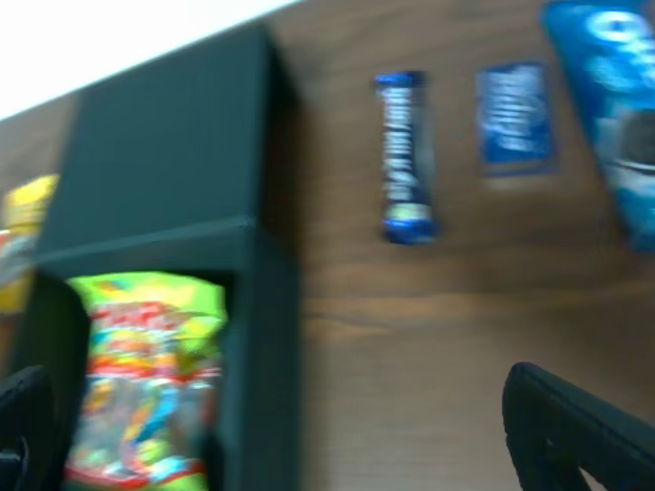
Q: how far to the gummy bag near (158, 312) from the fingertips
A: 26.6 centimetres
Q: From the jaws, how far left or right is the Oreo pack near (642, 122)?
A: right 19.9 centimetres
Q: Moving forward 40 centimetres along where it's aimed, does the hand stay short of the Oreo pack near (642, 122)? Return a boolean.
A: false
